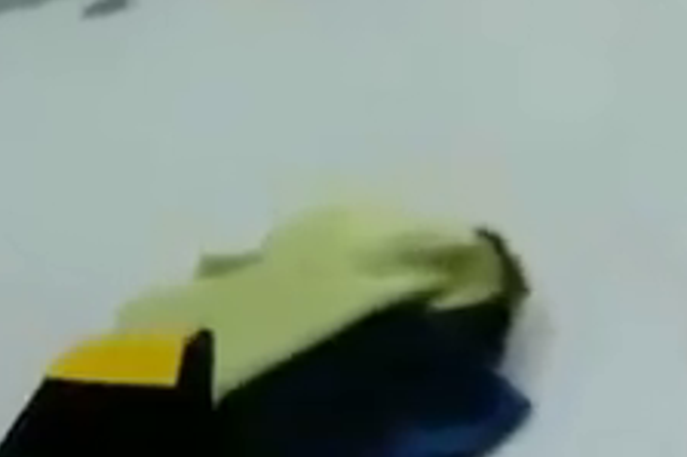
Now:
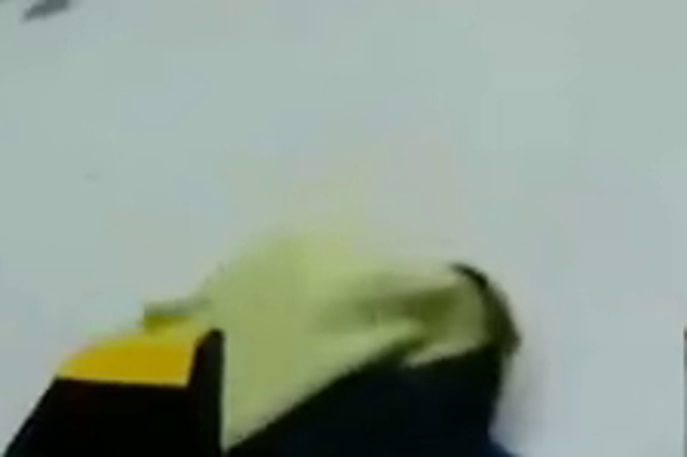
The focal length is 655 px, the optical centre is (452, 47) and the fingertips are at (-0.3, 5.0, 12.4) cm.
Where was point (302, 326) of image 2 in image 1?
[339, 271]
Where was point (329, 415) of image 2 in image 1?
[351, 351]
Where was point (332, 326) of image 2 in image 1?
[366, 271]
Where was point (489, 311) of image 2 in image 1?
[504, 268]
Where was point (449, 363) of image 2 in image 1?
[463, 309]
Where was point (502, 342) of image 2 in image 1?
[513, 293]
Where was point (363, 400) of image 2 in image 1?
[384, 337]
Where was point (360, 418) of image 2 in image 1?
[382, 350]
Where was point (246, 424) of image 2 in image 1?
[268, 358]
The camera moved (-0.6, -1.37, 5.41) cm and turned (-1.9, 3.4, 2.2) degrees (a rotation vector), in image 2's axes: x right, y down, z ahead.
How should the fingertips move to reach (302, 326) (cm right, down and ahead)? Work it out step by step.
In image 1: (339, 271)
Lens distortion: too large to triangulate
Depth: about 24.8 cm
Right of the camera: about -6.2 cm
Down from the camera: about 11.5 cm
Offset = (right, down, depth) - fingertips = (-6.2, 11.5, 24.8) - (-0.3, 5.0, 12.4) = (-5.9, 6.5, 12.4) cm
Is that point where the fingertips would close? no
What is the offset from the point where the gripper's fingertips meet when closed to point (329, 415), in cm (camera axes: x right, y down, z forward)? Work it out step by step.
In image 1: (351, 351)
Lens distortion: too large to triangulate
Depth: about 22.1 cm
Right of the camera: about -4.7 cm
Down from the camera: about 14.2 cm
Offset = (right, down, depth) - fingertips = (-4.7, 14.2, 22.1) - (-0.3, 5.0, 12.4) = (-4.4, 9.2, 9.7) cm
Is that point where the fingertips would close? no
